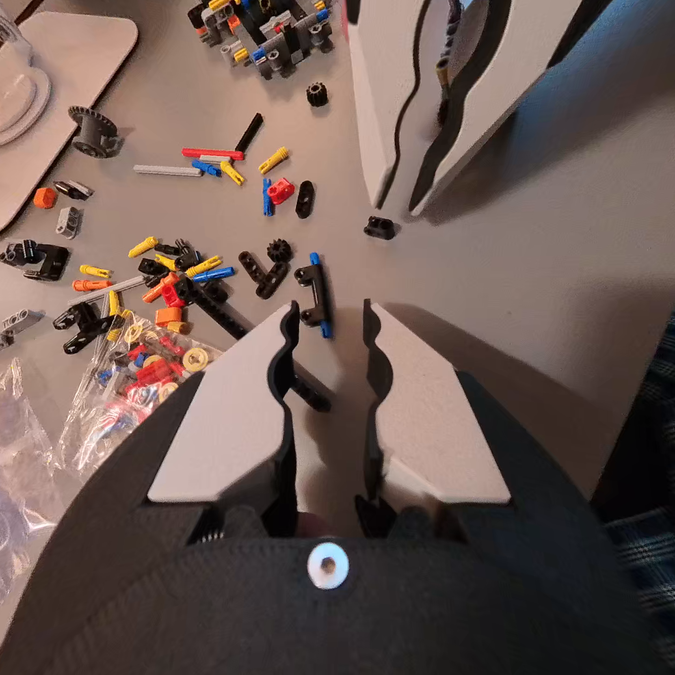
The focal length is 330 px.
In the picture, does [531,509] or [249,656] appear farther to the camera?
[531,509]

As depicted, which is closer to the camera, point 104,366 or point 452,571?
point 452,571

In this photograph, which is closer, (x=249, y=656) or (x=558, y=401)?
(x=249, y=656)

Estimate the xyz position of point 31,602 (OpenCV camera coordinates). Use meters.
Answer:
(-0.046, 0.039, 0.048)

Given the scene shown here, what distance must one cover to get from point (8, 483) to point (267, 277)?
0.590ft

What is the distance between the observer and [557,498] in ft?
0.206

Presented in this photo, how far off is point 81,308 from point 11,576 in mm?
145

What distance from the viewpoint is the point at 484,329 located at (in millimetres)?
153

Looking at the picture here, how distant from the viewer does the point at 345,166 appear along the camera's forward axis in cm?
19.6

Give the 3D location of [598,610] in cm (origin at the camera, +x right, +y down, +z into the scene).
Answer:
(3.8, 4.0, 4.9)

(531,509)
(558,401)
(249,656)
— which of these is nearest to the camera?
(249,656)

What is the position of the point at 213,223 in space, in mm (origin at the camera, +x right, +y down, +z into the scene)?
(-78, -71, 204)

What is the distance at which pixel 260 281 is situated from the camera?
0.181 m

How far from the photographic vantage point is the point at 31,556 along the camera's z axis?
0.164m

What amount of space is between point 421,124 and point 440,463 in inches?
7.74

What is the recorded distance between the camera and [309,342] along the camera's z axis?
0.169 meters

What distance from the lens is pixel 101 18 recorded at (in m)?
0.290

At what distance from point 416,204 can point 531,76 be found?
0.055 m

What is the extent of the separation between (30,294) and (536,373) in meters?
0.309

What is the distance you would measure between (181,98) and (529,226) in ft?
0.849

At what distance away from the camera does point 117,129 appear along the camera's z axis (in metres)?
0.249

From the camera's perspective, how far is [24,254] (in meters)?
0.219

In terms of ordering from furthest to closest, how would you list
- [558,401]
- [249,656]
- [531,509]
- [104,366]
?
[104,366] > [558,401] > [531,509] > [249,656]
